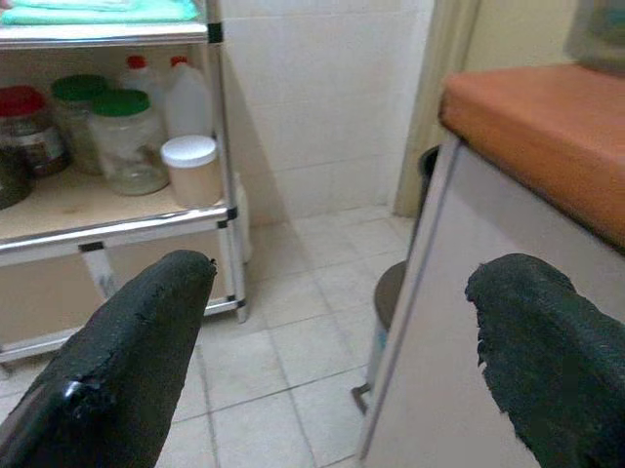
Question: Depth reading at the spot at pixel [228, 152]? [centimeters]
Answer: 77.1 centimeters.

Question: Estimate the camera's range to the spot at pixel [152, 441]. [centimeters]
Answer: 7.1 centimeters.

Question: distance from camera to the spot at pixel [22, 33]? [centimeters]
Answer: 56.6 centimeters.

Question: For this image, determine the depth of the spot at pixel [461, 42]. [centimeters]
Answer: 108.6 centimeters.

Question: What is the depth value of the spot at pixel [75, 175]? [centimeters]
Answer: 91.4 centimeters.

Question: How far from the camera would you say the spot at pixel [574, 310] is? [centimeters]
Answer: 6.8 centimeters.

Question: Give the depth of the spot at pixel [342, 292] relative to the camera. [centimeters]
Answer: 113.4 centimeters.

